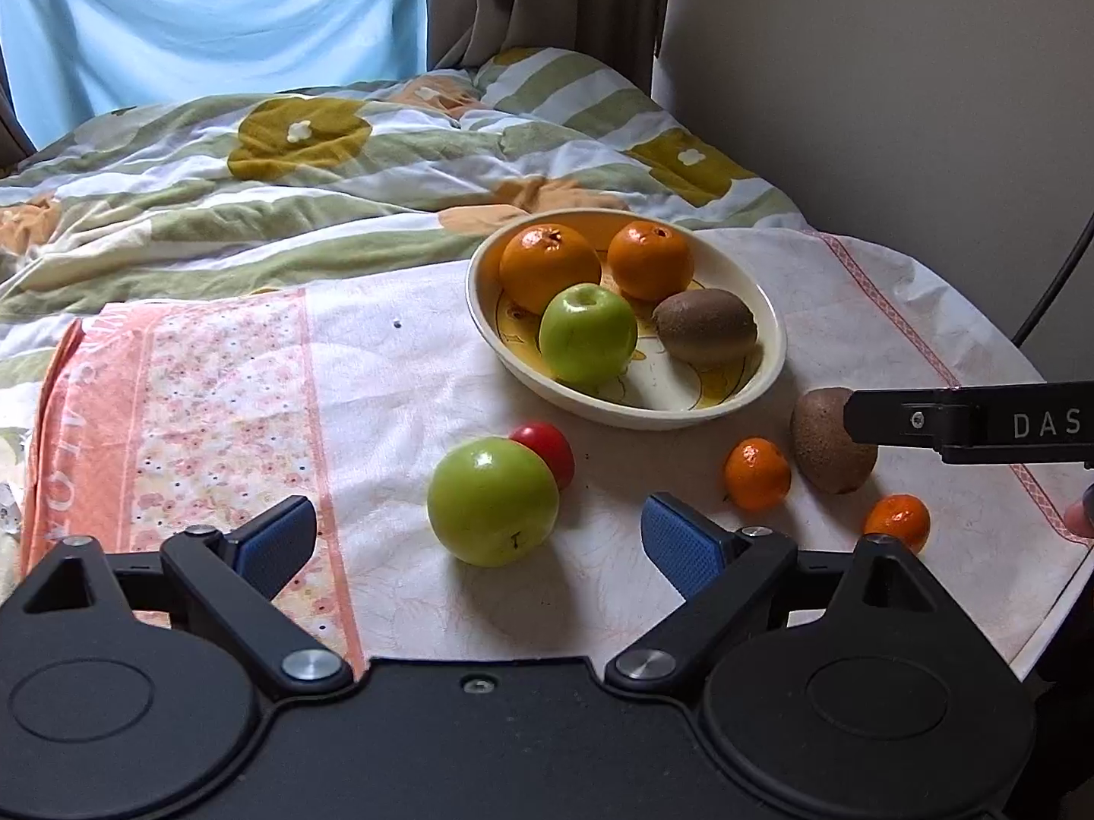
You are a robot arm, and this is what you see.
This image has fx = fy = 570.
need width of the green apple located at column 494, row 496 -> 5.5 cm
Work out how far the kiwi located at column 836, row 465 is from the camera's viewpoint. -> 25.6 cm
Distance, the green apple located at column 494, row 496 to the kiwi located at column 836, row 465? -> 18.7 cm
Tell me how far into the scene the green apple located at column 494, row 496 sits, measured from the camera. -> 22.3 cm
